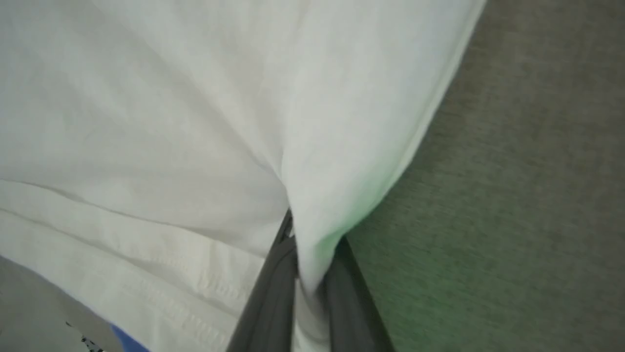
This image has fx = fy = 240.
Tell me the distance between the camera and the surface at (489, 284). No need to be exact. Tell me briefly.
Roughly 86 mm.
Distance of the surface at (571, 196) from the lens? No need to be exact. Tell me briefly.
Around 77 mm.
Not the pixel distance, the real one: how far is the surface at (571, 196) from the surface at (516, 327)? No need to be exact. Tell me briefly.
Roughly 50 mm in a straight line.
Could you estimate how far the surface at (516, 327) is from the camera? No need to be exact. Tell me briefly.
Approximately 84 mm.
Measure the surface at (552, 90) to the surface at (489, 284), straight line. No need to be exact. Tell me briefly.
Around 70 mm, point to point.
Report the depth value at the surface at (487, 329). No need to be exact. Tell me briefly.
87 mm.
